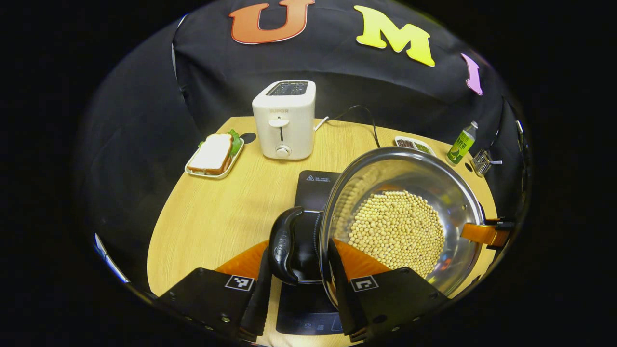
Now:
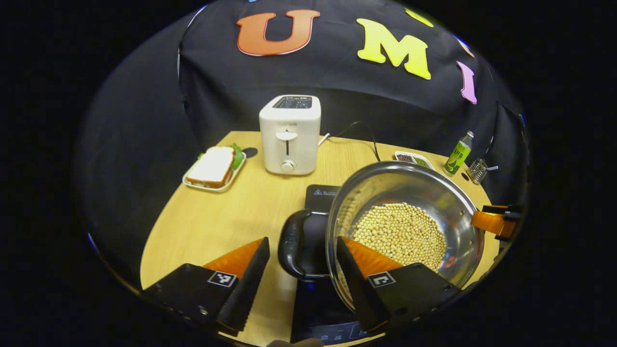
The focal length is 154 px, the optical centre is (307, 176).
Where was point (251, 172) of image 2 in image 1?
[249, 158]
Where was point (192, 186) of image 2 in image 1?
[193, 174]
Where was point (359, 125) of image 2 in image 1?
[358, 109]
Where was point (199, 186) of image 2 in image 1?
[200, 174]
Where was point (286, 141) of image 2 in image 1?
[279, 128]
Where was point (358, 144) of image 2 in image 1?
[358, 128]
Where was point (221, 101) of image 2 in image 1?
[219, 89]
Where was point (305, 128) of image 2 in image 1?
[298, 115]
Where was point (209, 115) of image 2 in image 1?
[208, 103]
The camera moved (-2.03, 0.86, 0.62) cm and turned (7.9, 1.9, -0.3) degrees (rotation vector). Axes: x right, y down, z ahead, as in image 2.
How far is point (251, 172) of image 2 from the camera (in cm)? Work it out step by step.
Same point in image 1: (249, 158)
Lens distortion: small
Corrected for the turn = (249, 158) rotated by (-7.9, -1.9, 0.3) degrees = (244, 179)
Shift in x = 244 - 251 = -7 px, too small to triangulate
Depth ≈ 33.4 cm
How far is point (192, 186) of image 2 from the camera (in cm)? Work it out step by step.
Same point in image 1: (193, 174)
Lens distortion: too large to triangulate
Depth ≈ 26.7 cm
